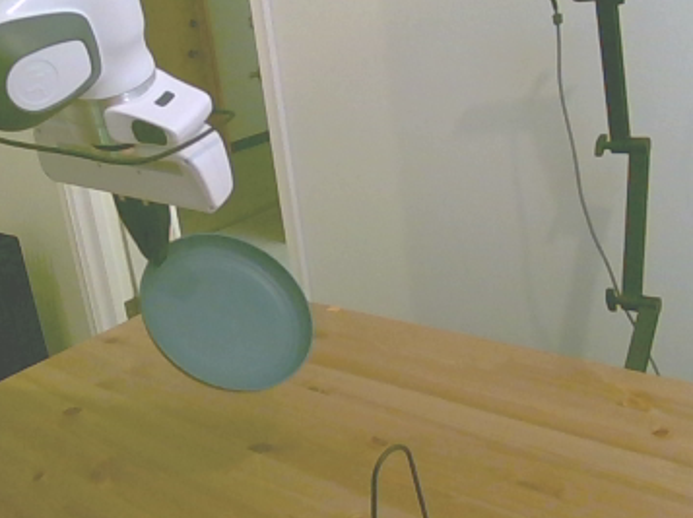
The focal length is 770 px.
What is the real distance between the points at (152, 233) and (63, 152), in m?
0.117
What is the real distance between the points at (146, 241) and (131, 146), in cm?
13.2
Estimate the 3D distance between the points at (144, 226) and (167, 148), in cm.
13.2
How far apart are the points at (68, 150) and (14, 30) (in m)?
0.202
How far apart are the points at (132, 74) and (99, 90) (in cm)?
3.0
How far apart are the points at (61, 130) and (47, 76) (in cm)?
15.5
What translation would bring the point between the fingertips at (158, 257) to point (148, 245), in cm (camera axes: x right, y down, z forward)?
-0.6, -1.3, -1.8
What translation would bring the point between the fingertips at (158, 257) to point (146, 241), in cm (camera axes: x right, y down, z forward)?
-0.7, -1.8, -2.3
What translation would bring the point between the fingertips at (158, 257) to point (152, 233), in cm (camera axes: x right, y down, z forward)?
0.2, -2.6, -3.8
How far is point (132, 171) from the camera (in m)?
0.712
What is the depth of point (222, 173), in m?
0.696
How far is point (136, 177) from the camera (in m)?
0.715
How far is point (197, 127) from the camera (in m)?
0.663
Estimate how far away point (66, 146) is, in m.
0.730
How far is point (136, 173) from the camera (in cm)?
71.1
